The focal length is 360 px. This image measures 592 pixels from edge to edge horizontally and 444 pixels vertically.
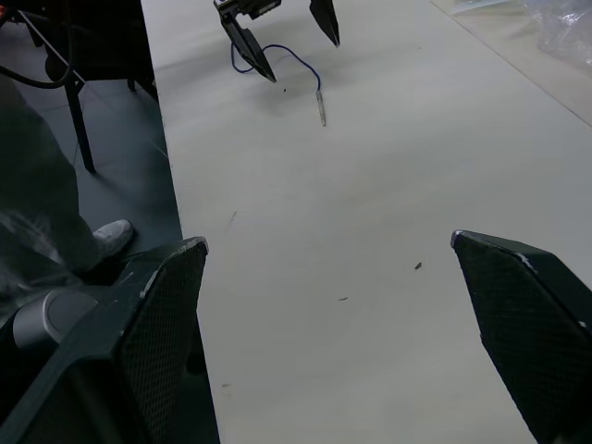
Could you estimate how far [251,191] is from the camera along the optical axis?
0.33m

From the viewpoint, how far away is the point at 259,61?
0.37 meters

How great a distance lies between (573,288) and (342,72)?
1.337 ft

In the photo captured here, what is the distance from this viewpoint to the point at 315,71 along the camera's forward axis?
1.418 feet

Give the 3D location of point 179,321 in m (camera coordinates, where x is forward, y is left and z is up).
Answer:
(0.079, 0.025, -0.022)

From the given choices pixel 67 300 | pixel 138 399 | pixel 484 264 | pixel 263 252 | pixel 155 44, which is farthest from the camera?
pixel 155 44

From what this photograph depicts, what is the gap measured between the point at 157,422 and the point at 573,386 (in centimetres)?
7.3

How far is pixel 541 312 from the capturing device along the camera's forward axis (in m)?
0.07

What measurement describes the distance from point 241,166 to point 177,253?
279 mm

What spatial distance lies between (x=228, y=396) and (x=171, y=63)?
42.8 centimetres

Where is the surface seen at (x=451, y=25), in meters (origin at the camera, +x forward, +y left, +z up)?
(0.493, -0.216, 0.268)

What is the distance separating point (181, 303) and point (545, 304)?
7.3cm

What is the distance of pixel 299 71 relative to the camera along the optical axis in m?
0.44

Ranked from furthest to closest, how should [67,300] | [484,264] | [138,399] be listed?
[67,300] > [484,264] > [138,399]

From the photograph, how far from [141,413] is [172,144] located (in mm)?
357

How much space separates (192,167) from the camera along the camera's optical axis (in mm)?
359

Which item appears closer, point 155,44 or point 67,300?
point 67,300

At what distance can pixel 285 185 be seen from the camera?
0.33 metres

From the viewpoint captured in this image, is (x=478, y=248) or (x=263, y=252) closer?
(x=478, y=248)

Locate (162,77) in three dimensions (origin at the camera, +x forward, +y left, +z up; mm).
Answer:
(464, 171, 184)

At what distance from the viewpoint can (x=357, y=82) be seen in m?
0.41

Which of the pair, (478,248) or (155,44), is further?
(155,44)

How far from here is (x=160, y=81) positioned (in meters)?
0.46
